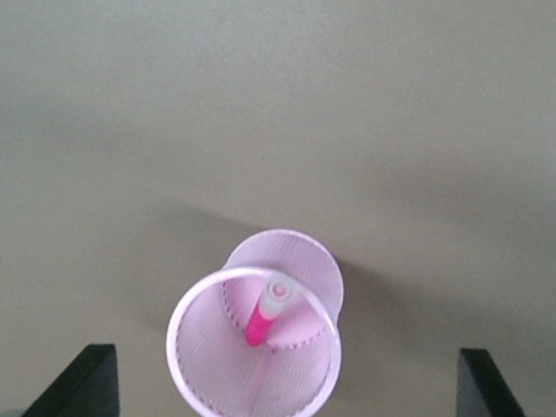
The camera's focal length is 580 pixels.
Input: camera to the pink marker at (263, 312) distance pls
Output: 293 mm
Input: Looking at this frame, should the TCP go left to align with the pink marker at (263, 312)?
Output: yes
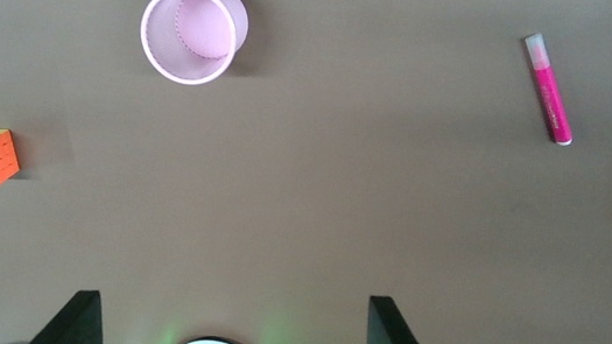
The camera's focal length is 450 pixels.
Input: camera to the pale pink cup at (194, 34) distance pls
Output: 504 mm
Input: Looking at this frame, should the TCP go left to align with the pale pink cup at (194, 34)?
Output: yes
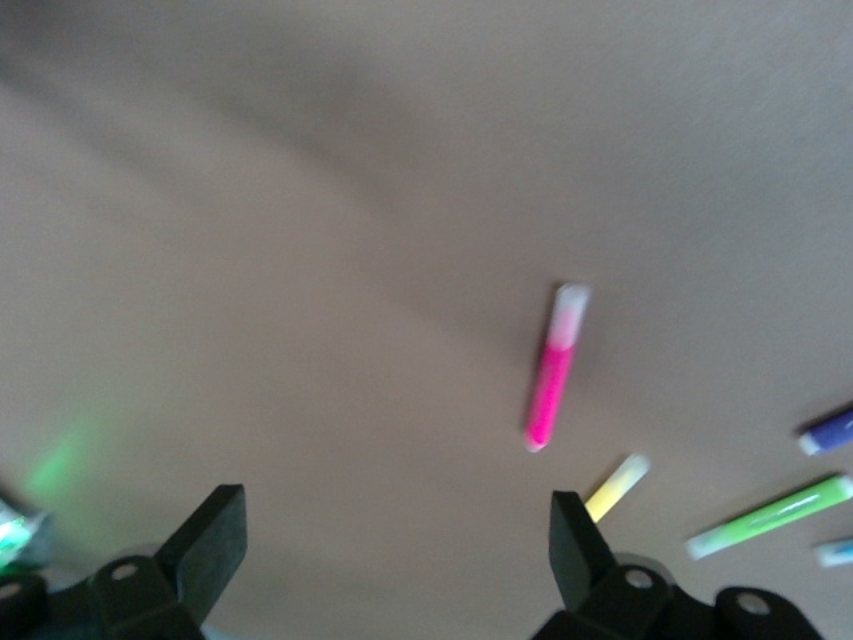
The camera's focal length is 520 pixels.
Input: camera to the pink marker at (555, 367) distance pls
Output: 309 mm
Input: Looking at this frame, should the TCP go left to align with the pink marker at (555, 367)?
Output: no
